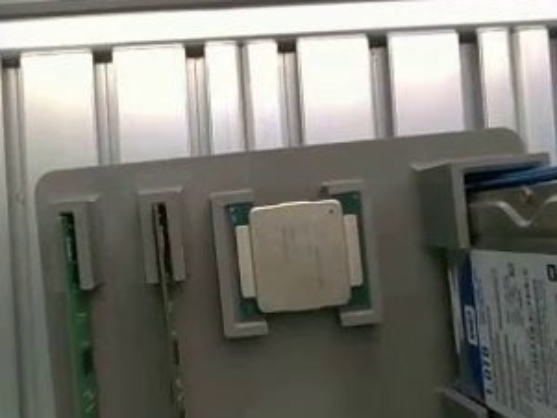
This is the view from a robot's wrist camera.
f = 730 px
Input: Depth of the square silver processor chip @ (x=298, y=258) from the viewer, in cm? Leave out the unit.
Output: 29.5
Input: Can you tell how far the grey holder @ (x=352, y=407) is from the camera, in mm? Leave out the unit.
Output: 309
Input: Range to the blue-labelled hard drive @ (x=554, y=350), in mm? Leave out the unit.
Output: 229
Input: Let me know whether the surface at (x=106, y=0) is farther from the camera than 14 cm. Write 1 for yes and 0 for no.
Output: 1
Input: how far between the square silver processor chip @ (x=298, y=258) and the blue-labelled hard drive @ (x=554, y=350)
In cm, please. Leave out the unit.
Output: 10.2
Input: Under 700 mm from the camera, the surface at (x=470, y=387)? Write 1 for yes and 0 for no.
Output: 1
